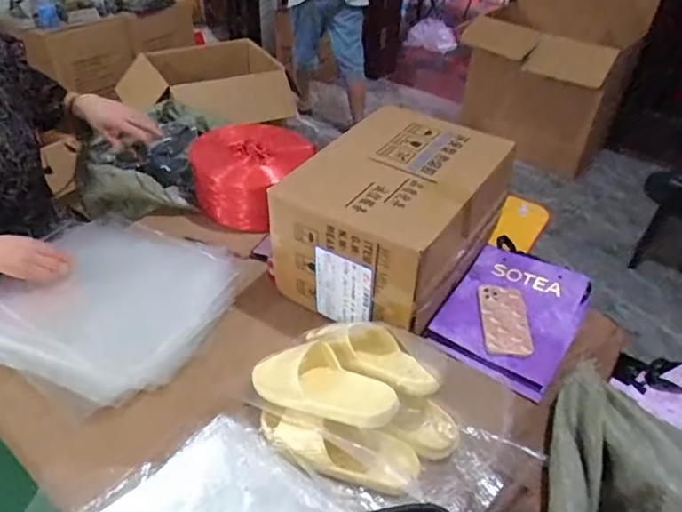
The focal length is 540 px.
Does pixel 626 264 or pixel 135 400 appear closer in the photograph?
pixel 135 400

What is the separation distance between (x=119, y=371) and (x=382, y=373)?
40.5 cm

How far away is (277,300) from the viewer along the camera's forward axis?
971mm

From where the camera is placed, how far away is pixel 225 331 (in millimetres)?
897

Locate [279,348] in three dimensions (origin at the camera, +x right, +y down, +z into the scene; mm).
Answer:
(-101, 150, 872)

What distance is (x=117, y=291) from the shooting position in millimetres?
914

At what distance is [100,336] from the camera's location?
0.86 metres

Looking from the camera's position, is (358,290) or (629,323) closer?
(358,290)

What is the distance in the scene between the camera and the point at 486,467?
747mm

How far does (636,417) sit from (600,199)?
53.36 inches

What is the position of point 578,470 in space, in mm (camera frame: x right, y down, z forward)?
(314, 284, 709)

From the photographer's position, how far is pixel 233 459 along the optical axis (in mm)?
707

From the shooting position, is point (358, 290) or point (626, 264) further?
point (626, 264)

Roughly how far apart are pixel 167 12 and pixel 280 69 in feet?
1.82

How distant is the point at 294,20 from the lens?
2183 mm

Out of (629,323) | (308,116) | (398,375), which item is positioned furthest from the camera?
(308,116)

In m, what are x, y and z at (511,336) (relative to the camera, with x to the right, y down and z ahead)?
(0.284, 0.133, 0.889)

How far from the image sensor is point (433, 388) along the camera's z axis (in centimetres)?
71.7

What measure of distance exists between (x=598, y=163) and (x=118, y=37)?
1823mm

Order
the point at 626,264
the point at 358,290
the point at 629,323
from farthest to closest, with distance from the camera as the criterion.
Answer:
the point at 626,264 → the point at 629,323 → the point at 358,290

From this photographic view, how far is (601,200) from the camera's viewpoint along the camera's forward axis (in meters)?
1.90

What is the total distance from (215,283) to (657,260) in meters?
1.66

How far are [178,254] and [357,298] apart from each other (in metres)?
0.36
